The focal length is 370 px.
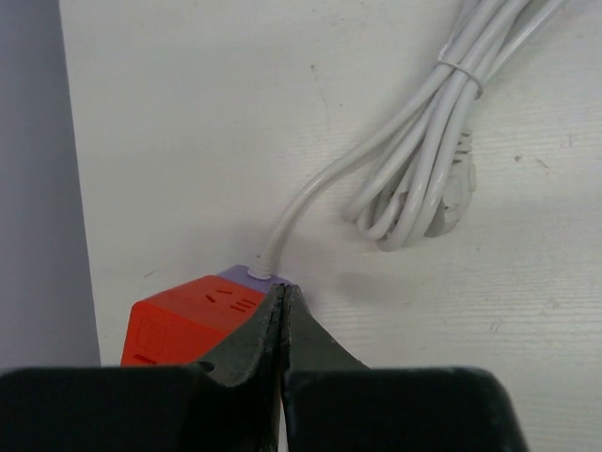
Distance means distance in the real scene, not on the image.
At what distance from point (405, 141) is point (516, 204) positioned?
0.073 meters

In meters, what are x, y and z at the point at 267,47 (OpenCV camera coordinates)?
(-0.024, -0.109, 0.219)

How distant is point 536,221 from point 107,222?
0.270 metres

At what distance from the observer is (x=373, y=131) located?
0.208 meters

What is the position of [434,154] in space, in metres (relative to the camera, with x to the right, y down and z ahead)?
(0.058, -0.034, 0.167)

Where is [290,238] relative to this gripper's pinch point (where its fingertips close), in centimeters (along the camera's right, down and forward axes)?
(-0.2, -1.9, 7.6)

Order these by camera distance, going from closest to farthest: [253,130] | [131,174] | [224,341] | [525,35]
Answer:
[224,341]
[525,35]
[253,130]
[131,174]

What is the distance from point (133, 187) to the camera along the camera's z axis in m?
0.249

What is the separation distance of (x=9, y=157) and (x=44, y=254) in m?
0.071

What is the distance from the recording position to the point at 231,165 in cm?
23.0

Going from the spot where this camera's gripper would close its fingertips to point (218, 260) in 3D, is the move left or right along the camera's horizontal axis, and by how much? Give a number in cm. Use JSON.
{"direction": "left", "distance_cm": 4.9}

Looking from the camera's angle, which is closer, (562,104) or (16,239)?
(562,104)

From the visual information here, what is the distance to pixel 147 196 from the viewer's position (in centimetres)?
24.7

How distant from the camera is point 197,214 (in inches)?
9.41

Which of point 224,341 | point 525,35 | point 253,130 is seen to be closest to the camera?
point 224,341

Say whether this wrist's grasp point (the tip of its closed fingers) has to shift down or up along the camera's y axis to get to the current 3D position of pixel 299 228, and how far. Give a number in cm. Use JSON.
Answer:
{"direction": "up", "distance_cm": 2.5}

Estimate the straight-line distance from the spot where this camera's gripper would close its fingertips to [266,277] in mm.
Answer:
69

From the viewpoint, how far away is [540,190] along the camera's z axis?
0.190m

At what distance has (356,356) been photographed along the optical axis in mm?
220

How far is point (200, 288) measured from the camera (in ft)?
0.594

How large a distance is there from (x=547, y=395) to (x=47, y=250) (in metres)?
0.340

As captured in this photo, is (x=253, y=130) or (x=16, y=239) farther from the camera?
(x=16, y=239)

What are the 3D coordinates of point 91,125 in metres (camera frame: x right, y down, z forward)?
(-0.151, -0.072, 0.254)

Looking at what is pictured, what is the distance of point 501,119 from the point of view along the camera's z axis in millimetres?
192

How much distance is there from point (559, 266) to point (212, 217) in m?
0.201

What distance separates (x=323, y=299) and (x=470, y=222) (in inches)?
3.75

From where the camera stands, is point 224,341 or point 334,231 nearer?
point 224,341
